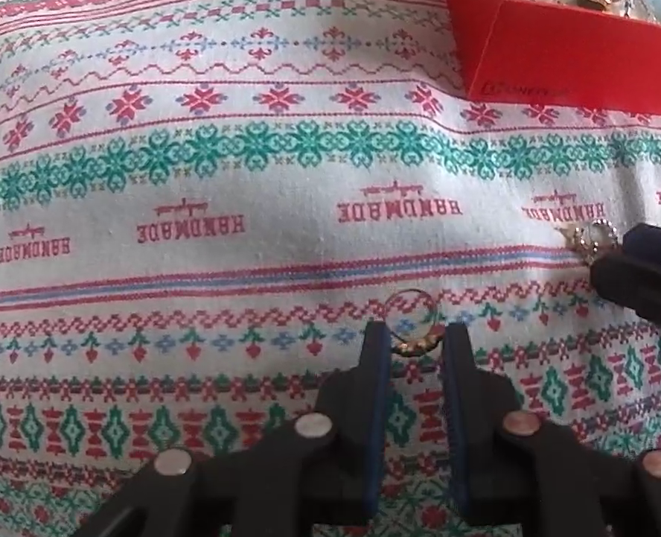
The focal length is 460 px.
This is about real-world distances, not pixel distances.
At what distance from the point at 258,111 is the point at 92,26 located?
0.11 m

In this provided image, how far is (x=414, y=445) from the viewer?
12.8 centimetres

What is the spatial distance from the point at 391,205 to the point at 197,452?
101mm

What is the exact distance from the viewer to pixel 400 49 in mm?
176

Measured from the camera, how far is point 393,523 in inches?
4.61

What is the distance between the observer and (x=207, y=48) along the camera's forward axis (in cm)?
16.7

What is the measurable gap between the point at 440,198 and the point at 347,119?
1.70 inches

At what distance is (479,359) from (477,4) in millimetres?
136

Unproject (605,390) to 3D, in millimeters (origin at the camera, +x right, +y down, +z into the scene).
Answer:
(92, 45, 133)

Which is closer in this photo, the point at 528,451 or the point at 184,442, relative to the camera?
the point at 528,451

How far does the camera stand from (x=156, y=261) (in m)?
0.15

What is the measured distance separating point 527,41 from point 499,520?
157 millimetres

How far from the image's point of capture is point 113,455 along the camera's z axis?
0.422 feet

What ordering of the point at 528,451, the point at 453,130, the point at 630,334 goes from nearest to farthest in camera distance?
1. the point at 528,451
2. the point at 630,334
3. the point at 453,130

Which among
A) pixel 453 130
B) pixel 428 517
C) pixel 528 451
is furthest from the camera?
pixel 453 130

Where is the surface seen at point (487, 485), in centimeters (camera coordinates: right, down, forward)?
(2.5, 3.8, 6.9)

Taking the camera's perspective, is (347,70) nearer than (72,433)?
No

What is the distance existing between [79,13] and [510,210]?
0.23 meters

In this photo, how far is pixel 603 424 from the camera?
128mm

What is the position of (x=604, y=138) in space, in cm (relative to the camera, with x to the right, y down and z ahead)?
(11.9, -5.7, 16.9)

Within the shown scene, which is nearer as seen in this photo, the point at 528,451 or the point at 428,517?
the point at 528,451

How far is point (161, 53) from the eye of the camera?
0.16 metres

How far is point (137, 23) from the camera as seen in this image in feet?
0.58
